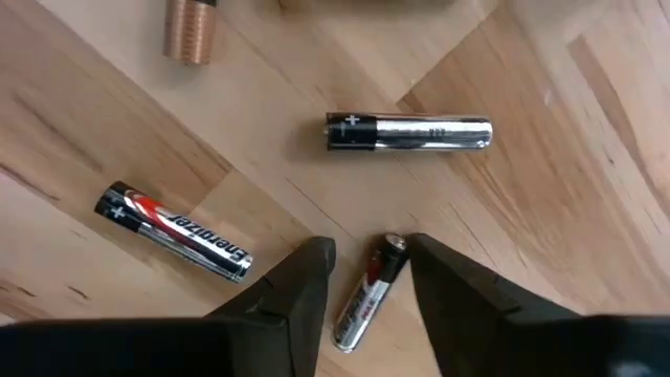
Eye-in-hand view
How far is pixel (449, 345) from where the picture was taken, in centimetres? 7.8
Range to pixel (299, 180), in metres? 0.095
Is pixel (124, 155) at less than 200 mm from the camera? yes
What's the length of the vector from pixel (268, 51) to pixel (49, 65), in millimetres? 50
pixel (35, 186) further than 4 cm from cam yes
